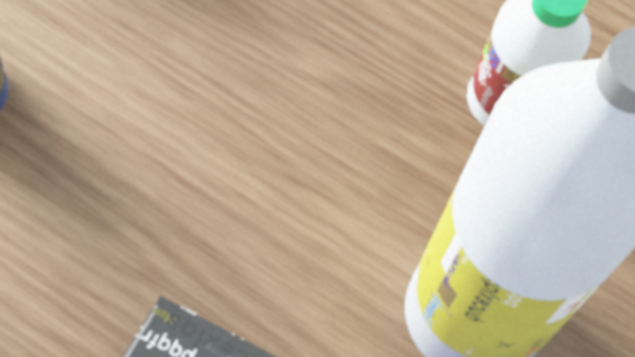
the bottle @ x=530, y=38 depth ... 0.702 m
the bottle @ x=530, y=38 ↔ point x=629, y=161 distance ... 0.233 m
point x=629, y=161 observed depth ... 0.482 m
point x=44, y=271 depth (from camera) ... 0.723 m
point x=572, y=43 z distance from camera ... 0.705 m
point x=10, y=120 distance from viewpoint ... 0.763 m
point x=431, y=93 depth value ... 0.798 m
point x=516, y=8 camera distance ... 0.711 m
